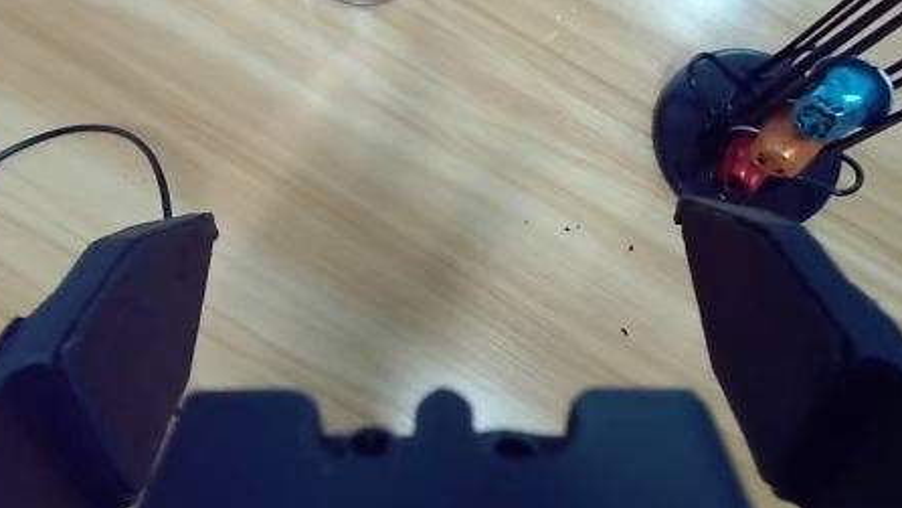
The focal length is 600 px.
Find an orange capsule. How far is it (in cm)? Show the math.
Location: (781, 150)
Edge pixels: (762, 125), (806, 169)
Size in pixels = √((806 - 762)² + (169 - 125)²) = 62 px
True size ≈ 2.9 cm
Depth = focal length · true size / size in pixels = 600 · 2.9 / 62 = 28.1 cm
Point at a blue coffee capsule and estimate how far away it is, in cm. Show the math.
Location: (850, 100)
Edge pixels: (822, 82), (862, 124)
Size in pixels = √((862 - 822)² + (124 - 82)²) = 58 px
True size ≈ 2.4 cm
Depth = focal length · true size / size in pixels = 600 · 2.4 / 58 = 24.8 cm
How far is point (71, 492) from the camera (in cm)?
8.0
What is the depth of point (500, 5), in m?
0.352
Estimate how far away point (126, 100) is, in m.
0.318
